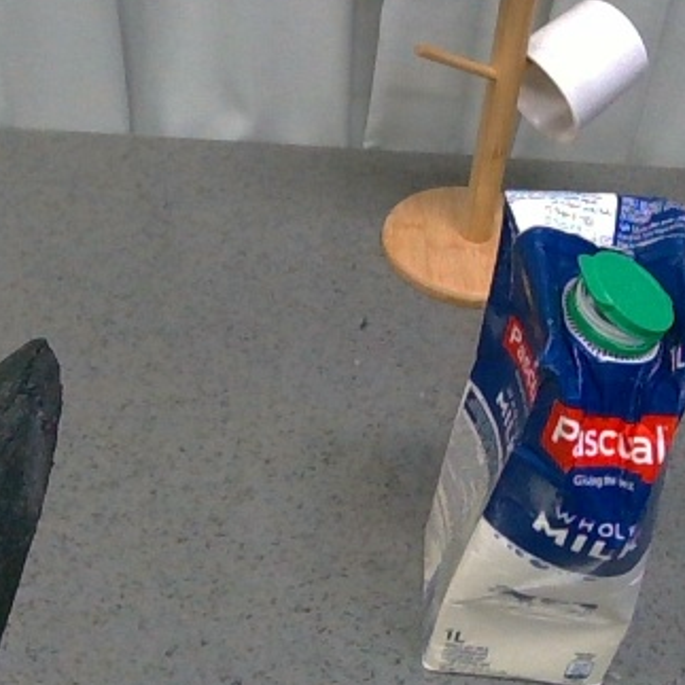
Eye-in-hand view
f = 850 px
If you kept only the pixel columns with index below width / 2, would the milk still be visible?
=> No.
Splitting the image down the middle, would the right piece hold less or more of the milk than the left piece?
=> More.
